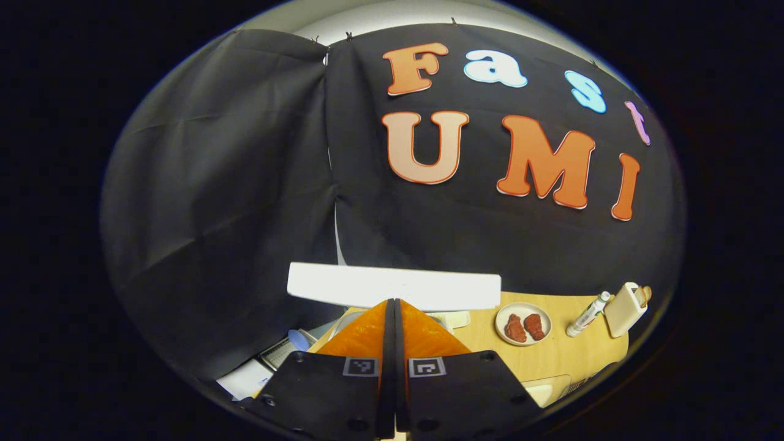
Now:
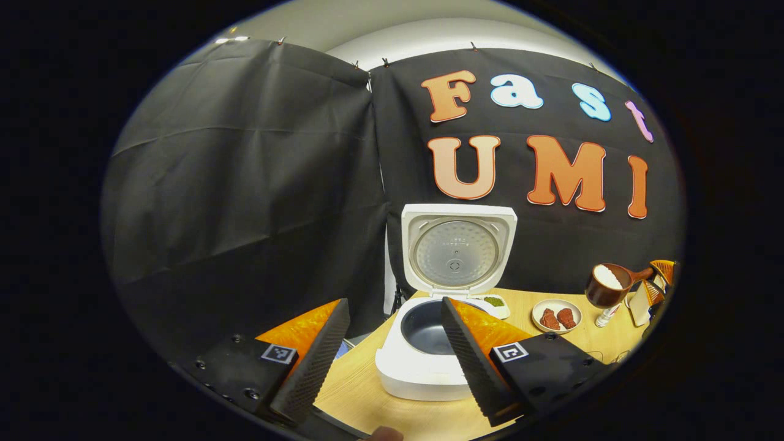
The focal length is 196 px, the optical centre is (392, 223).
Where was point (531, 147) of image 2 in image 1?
[507, 128]
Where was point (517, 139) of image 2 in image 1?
[491, 118]
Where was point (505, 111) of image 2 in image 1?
[479, 86]
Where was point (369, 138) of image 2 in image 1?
[316, 114]
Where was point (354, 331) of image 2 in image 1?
[311, 323]
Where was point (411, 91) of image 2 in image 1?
[370, 63]
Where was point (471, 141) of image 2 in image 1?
[434, 117]
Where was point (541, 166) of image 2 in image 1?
[516, 152]
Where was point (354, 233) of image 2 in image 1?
[297, 224]
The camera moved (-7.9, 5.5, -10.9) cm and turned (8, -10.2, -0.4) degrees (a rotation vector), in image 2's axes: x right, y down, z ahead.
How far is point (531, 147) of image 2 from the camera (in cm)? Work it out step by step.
Match in image 1: (507, 128)
Lens distortion: too large to triangulate
Depth ≈ 56.7 cm
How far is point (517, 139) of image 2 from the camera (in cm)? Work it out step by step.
Match in image 1: (491, 118)
Lens distortion: too large to triangulate
Depth ≈ 59.0 cm
